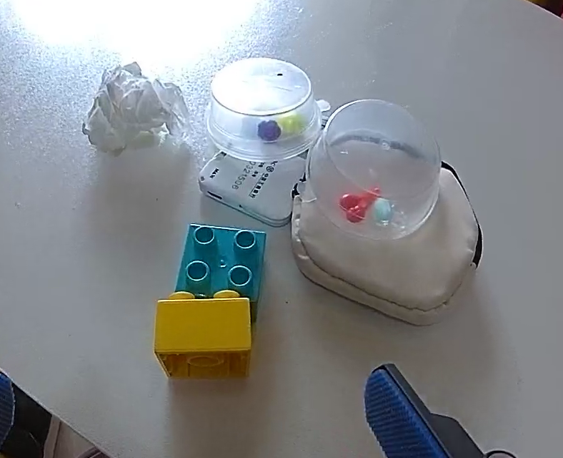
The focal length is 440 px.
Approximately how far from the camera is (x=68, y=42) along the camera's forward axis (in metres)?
0.28

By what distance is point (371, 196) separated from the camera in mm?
181

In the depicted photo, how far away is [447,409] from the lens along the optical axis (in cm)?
15.9

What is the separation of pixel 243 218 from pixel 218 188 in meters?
0.02

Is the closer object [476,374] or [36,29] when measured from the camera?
[476,374]

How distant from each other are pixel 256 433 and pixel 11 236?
0.487 ft

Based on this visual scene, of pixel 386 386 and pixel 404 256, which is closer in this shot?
pixel 386 386

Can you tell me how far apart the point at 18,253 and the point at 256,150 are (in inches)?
4.95

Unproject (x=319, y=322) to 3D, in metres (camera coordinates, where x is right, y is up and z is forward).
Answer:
(0.016, -0.037, 0.176)

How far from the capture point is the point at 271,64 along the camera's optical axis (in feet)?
0.71

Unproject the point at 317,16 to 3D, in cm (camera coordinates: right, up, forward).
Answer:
(3.4, 16.1, 31.0)

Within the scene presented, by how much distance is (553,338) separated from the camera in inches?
7.08

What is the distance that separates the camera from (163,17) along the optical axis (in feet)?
0.98

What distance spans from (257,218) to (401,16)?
240mm

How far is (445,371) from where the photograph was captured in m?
0.17

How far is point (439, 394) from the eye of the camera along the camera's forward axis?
0.16 meters

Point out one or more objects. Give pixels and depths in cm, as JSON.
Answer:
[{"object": "white pouch", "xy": [387, 267], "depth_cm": 17.3}, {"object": "small white box", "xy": [248, 187], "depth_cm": 20.1}]

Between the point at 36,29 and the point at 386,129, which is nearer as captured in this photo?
the point at 386,129
